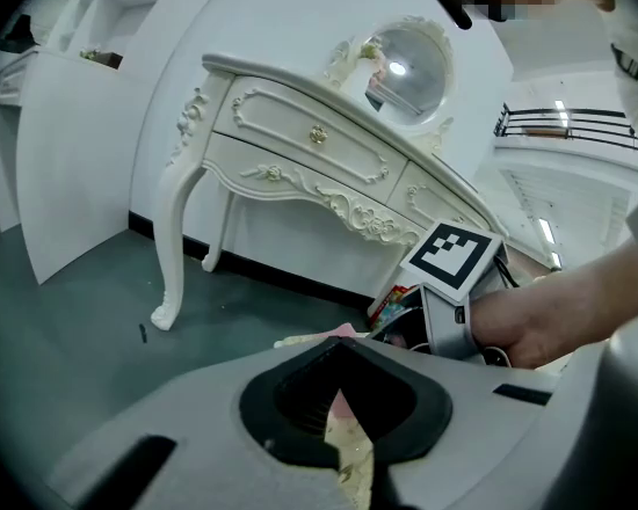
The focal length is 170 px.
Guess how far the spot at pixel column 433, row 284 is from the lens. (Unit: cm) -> About 11.5 centimeters
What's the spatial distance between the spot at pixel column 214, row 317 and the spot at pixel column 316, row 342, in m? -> About 0.687 meters
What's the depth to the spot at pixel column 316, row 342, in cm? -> About 10.0 centimeters
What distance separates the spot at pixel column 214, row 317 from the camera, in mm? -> About 619 millimeters
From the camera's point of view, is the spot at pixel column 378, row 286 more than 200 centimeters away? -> No
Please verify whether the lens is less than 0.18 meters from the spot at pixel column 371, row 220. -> No
